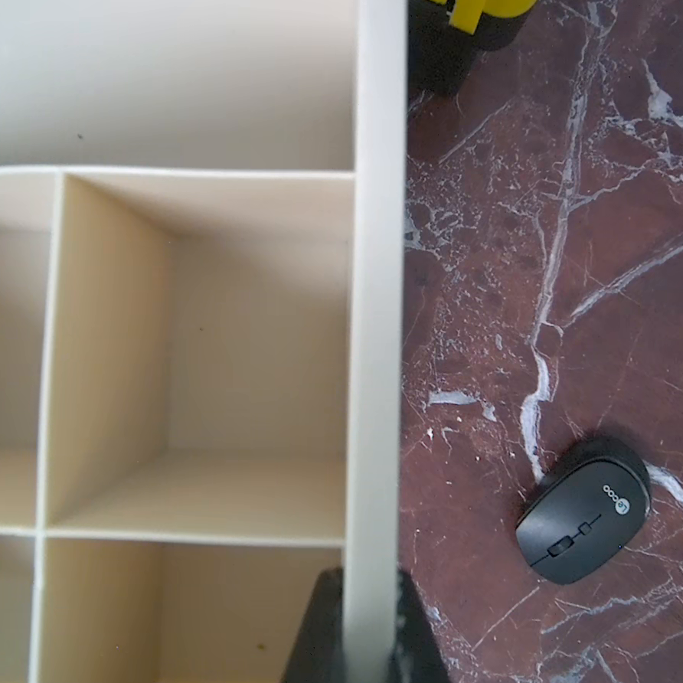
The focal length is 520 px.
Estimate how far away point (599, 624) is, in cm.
35.7
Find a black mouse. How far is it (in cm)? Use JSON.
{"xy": [583, 510], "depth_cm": 33.6}
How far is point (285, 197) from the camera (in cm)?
10.0
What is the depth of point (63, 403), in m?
0.094
